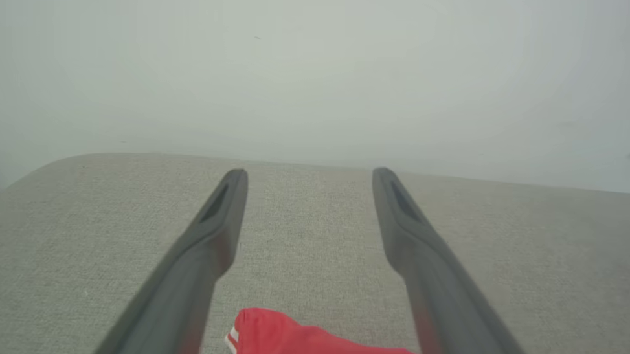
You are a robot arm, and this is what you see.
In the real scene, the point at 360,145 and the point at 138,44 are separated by 45.8 cm, point to point.
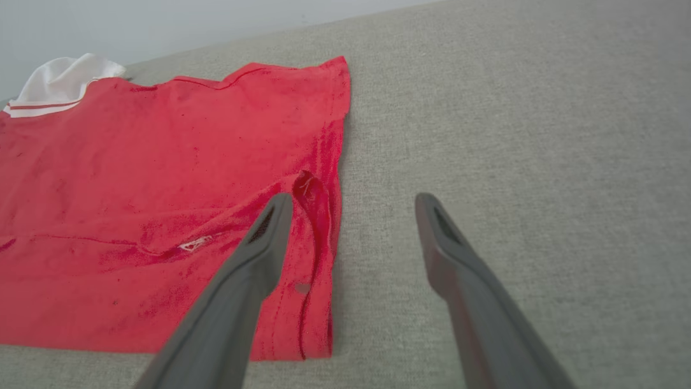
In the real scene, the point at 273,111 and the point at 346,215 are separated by 11.3 cm, point to point.
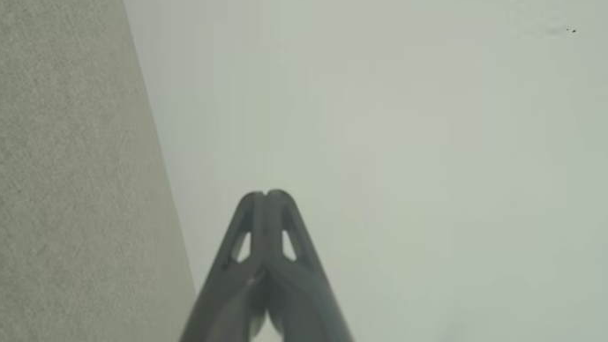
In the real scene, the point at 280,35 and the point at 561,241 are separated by 59.8 cm, point to point.
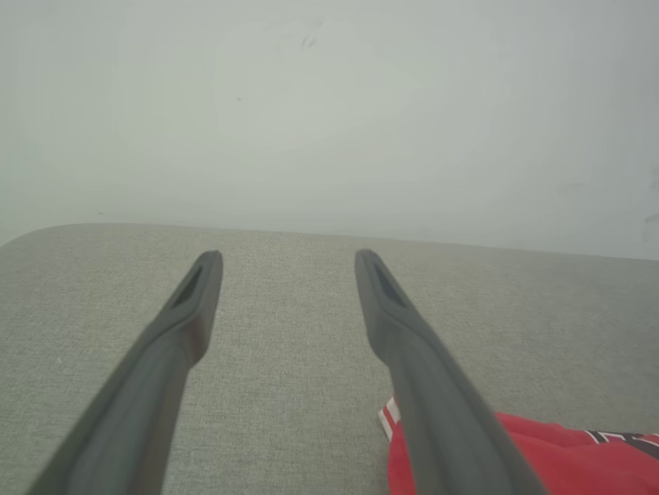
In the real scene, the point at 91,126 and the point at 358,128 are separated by 46.7 cm, point to point.
